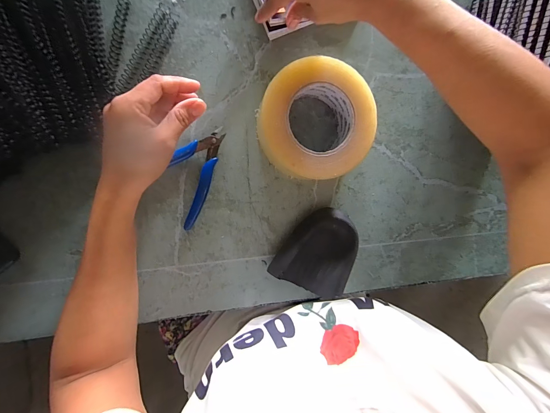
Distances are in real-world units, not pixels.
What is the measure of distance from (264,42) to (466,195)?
1.138 ft

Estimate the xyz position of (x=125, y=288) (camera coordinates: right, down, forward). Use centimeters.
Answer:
(-15.4, 8.5, 30.0)

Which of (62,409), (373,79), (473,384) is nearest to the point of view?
(473,384)

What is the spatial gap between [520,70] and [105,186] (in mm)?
342

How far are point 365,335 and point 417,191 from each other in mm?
229

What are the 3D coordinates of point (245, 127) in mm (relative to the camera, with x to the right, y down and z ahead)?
(-36, -98, 358)

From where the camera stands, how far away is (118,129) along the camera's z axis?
246 mm

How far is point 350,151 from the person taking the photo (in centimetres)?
32.8

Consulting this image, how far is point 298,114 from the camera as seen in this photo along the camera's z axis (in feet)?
1.200

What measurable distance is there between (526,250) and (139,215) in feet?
1.227

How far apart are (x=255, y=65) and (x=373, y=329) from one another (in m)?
0.317

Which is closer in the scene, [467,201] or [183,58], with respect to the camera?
[183,58]

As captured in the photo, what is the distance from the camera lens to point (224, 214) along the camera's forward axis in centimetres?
36.3

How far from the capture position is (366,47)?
0.371 meters

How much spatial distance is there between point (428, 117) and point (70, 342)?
489 millimetres

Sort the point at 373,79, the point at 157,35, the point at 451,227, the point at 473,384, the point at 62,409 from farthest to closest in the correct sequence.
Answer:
the point at 451,227 → the point at 373,79 → the point at 157,35 → the point at 62,409 → the point at 473,384

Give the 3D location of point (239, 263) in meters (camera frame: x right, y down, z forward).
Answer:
(-0.045, 0.072, 0.372)

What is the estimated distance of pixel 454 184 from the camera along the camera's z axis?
41.2 centimetres

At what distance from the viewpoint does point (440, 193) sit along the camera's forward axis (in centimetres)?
41.0

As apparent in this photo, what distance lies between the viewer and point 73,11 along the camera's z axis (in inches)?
12.14

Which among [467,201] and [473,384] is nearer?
[473,384]

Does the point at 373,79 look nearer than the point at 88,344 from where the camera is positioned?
No

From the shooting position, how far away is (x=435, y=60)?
0.252 metres
